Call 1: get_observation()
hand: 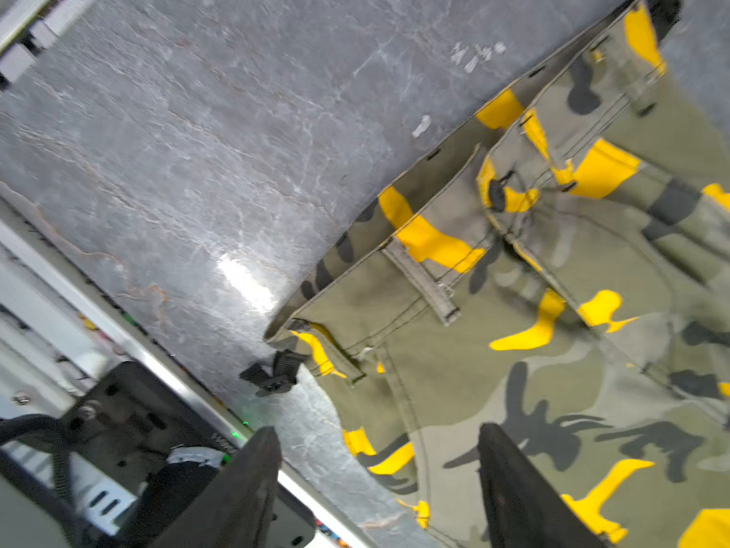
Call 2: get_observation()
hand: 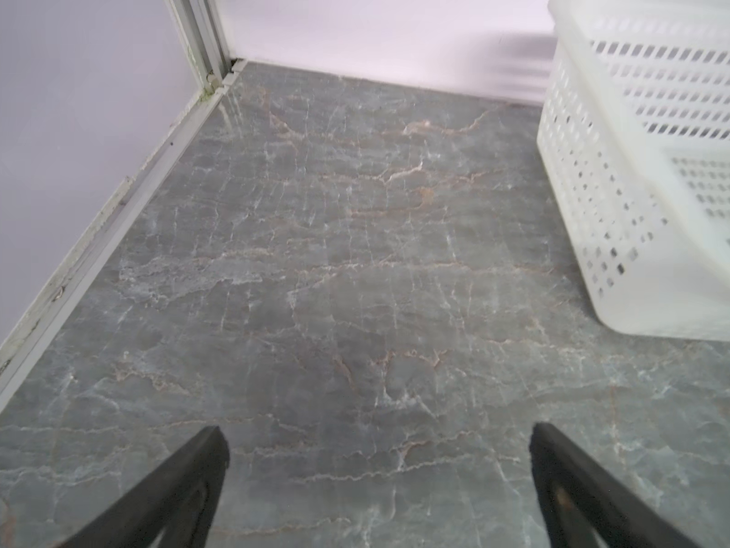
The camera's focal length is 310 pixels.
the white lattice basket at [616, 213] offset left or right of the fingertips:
Right by 0.144 m.
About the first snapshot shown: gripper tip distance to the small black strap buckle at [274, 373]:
0.139 m.
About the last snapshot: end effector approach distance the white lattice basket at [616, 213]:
0.110 m.
